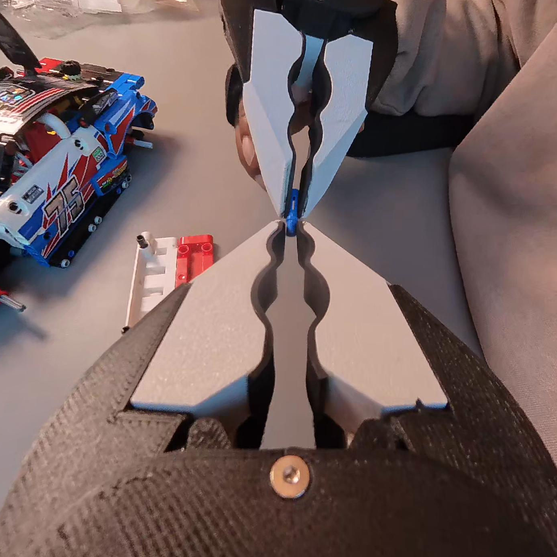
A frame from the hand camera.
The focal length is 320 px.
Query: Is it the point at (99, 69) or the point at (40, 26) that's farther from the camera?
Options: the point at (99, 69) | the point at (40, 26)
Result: the point at (40, 26)
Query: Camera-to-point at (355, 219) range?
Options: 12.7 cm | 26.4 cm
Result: 26.4 cm
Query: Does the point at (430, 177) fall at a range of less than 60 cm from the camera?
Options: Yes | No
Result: Yes
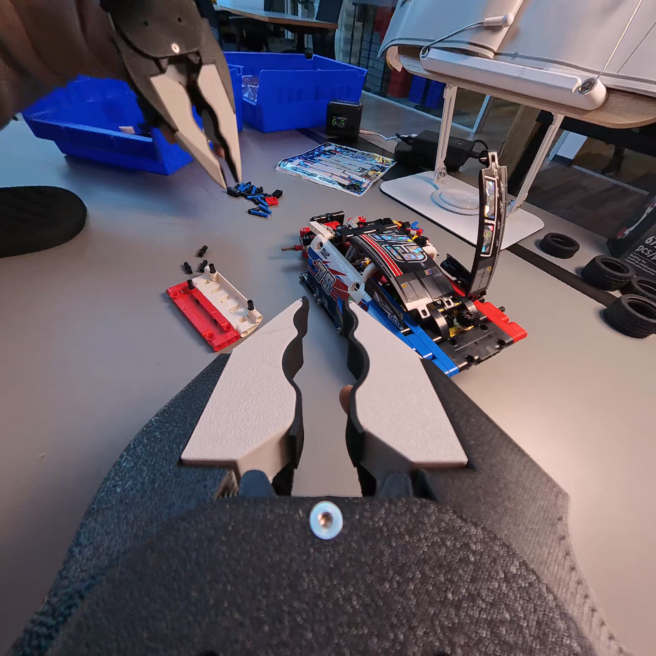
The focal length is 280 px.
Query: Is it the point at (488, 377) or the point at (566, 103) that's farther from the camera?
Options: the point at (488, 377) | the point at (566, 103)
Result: the point at (566, 103)
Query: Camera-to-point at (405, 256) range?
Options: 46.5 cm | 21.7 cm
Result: 21.7 cm
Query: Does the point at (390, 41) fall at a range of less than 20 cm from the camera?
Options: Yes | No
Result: No
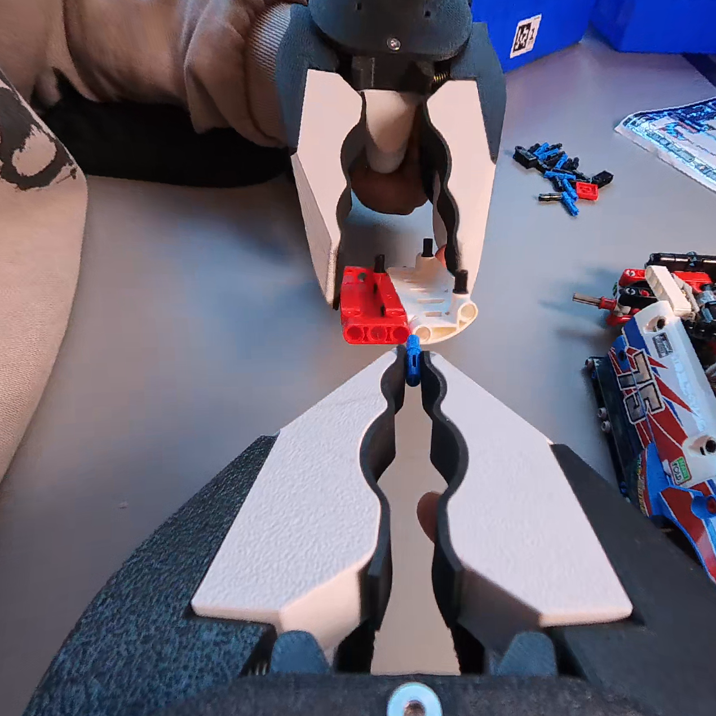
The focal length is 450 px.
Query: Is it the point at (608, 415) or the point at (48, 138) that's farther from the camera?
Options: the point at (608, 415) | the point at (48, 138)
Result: the point at (48, 138)
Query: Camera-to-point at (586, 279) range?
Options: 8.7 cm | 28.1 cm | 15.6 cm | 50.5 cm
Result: 28.1 cm
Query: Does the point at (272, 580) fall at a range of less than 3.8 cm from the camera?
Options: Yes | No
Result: No
